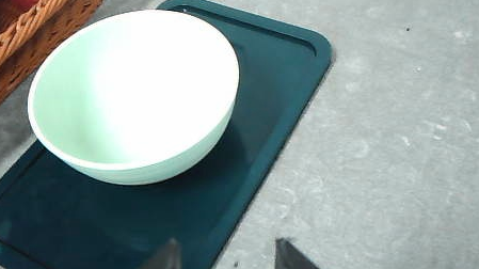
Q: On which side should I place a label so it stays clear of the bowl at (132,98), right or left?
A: Right.
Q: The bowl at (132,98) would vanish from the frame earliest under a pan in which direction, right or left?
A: Right.
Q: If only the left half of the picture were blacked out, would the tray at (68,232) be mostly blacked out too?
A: Yes.
